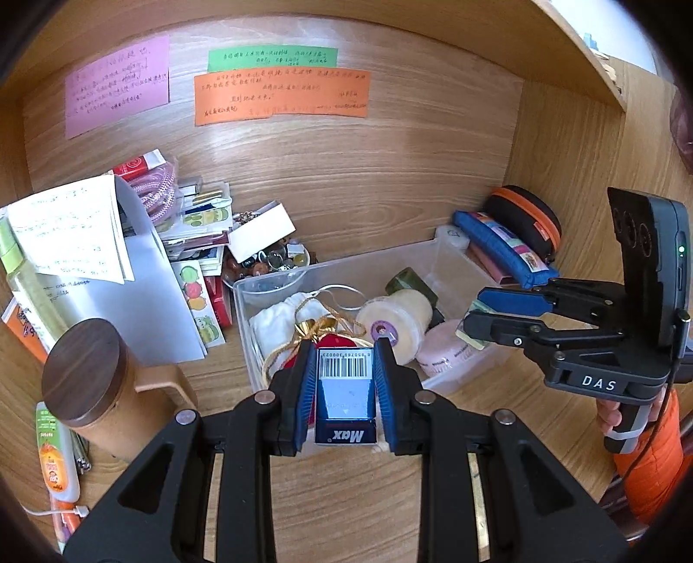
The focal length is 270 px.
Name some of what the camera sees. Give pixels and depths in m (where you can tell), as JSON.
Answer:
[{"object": "small blue box", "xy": [345, 401], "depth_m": 0.106}, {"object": "cream spool", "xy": [396, 325], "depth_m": 0.230}, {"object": "brown mug", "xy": [93, 390]}]

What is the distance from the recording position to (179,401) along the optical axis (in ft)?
0.62

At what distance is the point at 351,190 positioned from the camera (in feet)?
1.16

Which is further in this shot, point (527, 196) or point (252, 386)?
point (527, 196)

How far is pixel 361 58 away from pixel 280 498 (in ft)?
1.49

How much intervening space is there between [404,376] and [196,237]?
0.638 feet

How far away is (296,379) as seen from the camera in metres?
0.09

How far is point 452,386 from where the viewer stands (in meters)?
0.23

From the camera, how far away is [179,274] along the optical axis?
20.7 cm

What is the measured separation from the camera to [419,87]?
0.934ft

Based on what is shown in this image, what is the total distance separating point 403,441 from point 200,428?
0.203 ft

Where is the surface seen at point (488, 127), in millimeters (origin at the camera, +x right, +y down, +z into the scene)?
(248, -267, 358)

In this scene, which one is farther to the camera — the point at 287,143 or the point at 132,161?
the point at 287,143

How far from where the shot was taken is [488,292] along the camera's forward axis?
179mm

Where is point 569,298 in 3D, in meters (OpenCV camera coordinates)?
(0.162, 0.013, 0.142)

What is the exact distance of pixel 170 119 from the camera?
0.666 feet

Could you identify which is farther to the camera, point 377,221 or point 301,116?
point 377,221

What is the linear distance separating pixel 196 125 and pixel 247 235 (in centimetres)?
14.4
